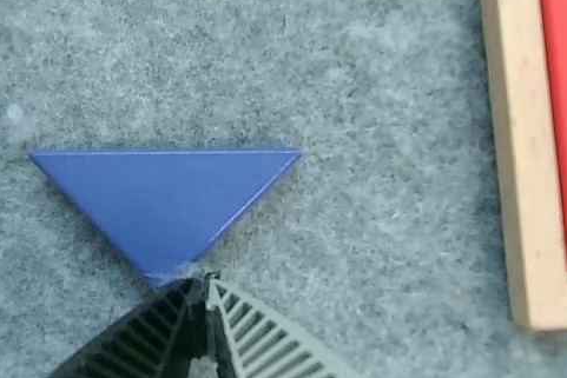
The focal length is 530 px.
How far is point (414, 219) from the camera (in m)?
0.125
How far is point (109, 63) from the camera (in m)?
0.129
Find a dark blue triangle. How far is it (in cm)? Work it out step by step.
Position in the image: (163, 200)
Edge pixels: (164, 148), (166, 282)
Apparent span = sqrt((166 - 164)**2 + (282 - 148)**2) = 134 px
Actual span ~ 3.1 cm
Depth = focal length * actual span / apparent span = 530 * 3.1 / 134 = 12.3 cm
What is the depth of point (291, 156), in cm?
12.1
